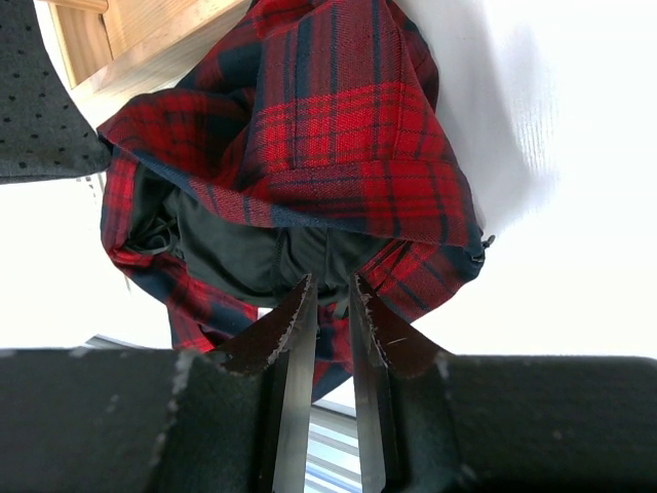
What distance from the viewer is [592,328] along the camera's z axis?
0.797ft

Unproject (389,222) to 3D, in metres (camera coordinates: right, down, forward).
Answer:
(0.025, -0.006, 0.162)

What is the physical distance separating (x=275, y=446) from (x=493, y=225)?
0.221 metres

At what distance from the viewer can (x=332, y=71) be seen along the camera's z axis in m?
0.173

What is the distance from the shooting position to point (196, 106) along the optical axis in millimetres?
255

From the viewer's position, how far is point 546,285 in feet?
0.824

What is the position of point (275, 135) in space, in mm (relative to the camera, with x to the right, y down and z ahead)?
(-21, -44, 180)

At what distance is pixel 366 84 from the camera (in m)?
0.168

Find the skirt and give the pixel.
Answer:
(329, 123)

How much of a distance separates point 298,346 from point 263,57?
14.5 cm

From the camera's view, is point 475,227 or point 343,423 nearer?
point 475,227

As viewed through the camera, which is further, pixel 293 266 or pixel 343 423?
pixel 343 423

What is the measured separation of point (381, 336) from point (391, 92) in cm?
10.6

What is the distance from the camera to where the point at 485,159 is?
246 mm

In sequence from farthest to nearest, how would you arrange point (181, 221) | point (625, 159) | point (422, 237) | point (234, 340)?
point (181, 221), point (625, 159), point (422, 237), point (234, 340)

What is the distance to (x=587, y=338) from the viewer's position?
0.806 feet

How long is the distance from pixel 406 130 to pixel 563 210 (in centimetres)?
12.5

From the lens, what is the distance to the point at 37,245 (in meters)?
0.664
